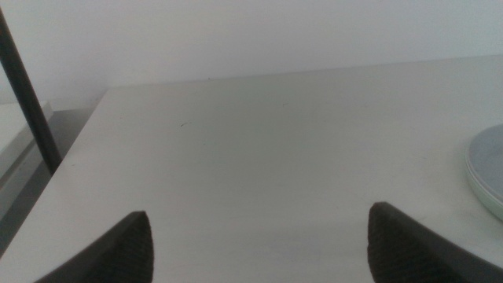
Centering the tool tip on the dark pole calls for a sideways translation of 0.244 m to the left.
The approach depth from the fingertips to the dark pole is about 0.281 m.
